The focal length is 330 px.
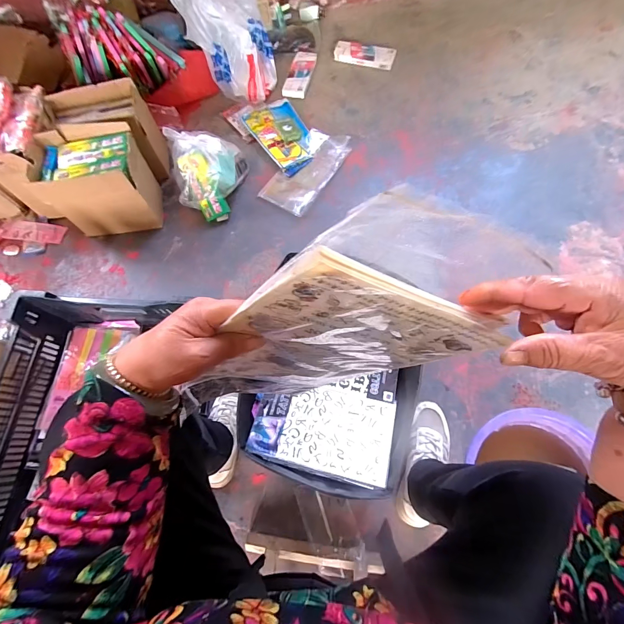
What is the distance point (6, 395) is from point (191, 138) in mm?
737

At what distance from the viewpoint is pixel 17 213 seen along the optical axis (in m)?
0.999

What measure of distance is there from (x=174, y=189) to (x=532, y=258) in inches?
40.48

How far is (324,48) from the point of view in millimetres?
1263

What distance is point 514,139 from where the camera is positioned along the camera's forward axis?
1.082 metres

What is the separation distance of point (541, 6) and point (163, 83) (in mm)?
1513

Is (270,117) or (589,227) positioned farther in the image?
(270,117)

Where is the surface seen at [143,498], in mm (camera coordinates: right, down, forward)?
(-140, 155, 278)

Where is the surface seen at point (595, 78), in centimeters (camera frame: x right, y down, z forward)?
(100.1, -82.3, 118.2)

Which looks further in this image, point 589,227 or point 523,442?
point 589,227

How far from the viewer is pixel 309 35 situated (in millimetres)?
1215

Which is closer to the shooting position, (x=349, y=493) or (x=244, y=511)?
(x=349, y=493)

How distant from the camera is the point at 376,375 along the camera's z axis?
2.407 ft

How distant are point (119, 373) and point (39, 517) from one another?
11.8cm

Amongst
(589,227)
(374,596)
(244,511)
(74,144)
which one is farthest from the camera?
(589,227)

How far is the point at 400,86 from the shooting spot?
1204mm

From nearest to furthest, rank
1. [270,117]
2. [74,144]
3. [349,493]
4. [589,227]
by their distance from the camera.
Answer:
[349,493] < [74,144] < [589,227] < [270,117]

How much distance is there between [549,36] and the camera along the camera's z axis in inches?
50.63

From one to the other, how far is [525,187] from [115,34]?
49.99 inches

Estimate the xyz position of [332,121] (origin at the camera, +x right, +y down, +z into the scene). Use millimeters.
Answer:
(67, -627, 1100)

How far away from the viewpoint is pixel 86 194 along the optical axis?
0.840 m

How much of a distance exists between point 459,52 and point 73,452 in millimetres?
1676

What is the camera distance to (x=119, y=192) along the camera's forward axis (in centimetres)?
82.4
